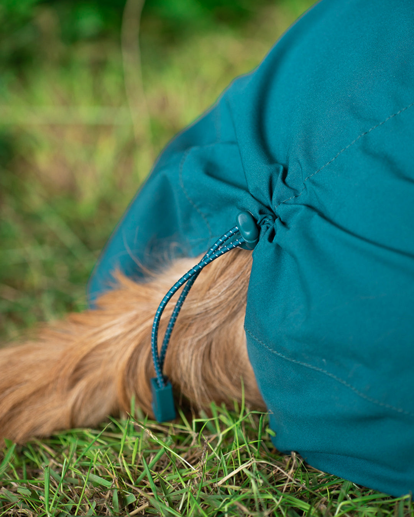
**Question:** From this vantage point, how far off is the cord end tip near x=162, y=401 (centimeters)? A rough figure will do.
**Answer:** About 33 centimeters.

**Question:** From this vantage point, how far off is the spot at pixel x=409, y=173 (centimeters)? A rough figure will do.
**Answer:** About 26 centimeters.

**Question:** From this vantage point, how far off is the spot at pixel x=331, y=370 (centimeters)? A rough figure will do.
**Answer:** About 27 centimeters.

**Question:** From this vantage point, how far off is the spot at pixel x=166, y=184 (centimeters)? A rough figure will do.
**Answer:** About 32 centimeters.

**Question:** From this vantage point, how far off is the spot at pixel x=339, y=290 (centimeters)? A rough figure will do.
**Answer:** About 26 centimeters.

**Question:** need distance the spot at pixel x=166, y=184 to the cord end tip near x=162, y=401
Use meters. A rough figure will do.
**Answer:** About 0.10 meters, straight-line.

